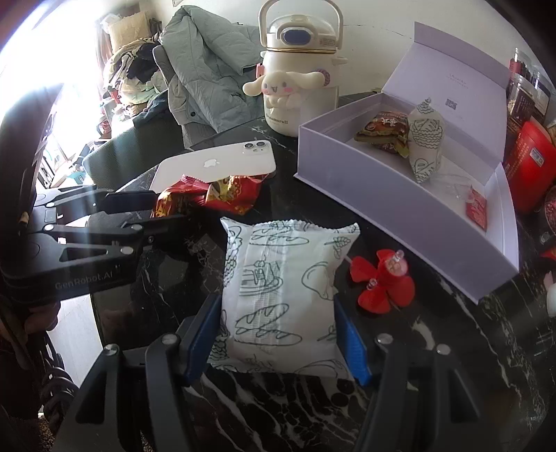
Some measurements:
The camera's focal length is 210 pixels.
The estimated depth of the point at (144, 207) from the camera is seventeen centimetres.
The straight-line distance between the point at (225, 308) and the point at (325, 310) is five centimetres.
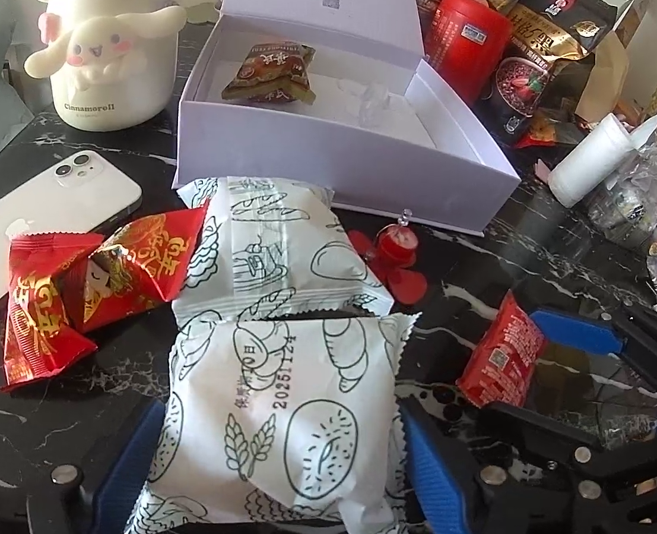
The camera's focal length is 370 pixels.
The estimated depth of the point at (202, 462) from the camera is eight centimetres.
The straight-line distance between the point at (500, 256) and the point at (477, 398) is sixteen centimetres.
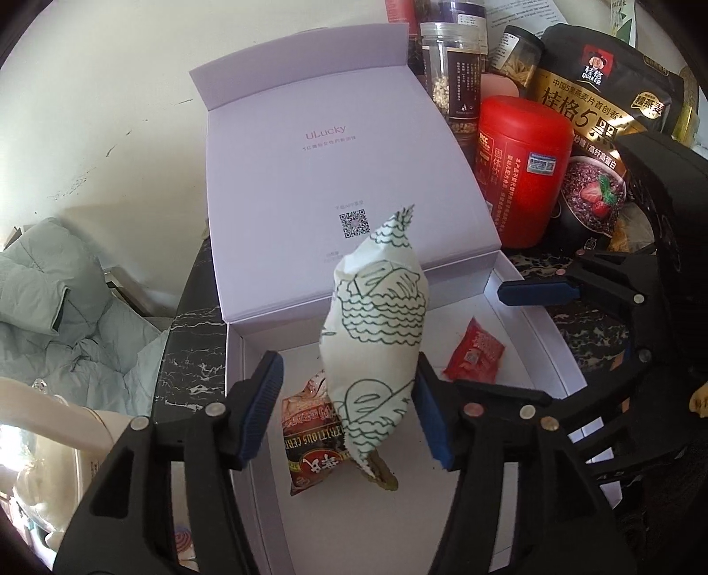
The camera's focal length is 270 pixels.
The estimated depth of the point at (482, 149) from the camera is twenty-two centimetres.
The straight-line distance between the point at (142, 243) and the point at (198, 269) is thirty-five centimetres.
